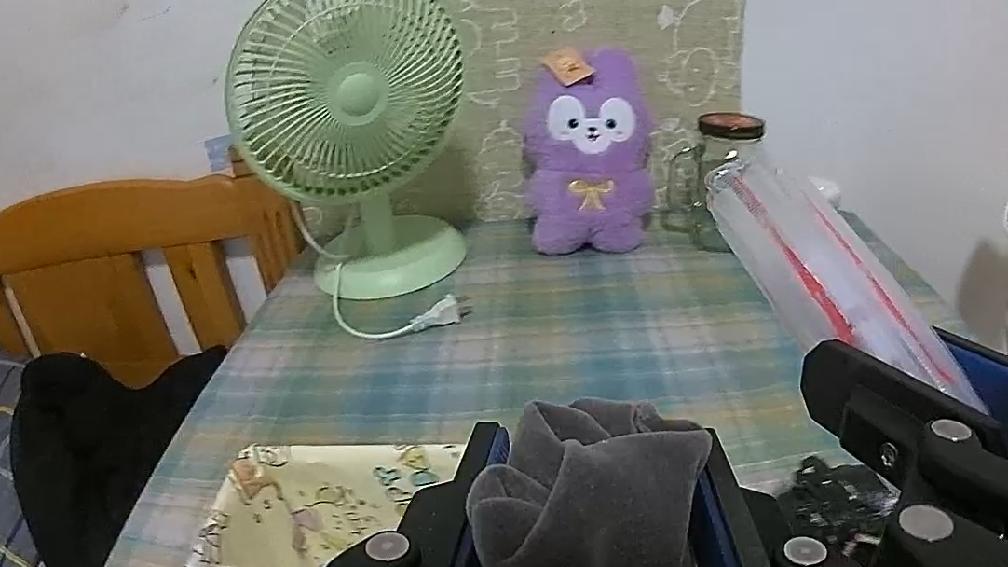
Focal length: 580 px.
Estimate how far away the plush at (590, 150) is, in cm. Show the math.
Physical size ≈ 12.7 cm
Edge pixels: (527, 153), (647, 149)
Size in the image = √((647 - 527)² + (153 - 149)²) = 120 px
Distance from the camera = focal length · physical size / size in the image = 580 · 12.7 / 120 = 61.4 cm
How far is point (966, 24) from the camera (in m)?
0.602
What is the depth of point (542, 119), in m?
0.582
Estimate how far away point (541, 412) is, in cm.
9.8
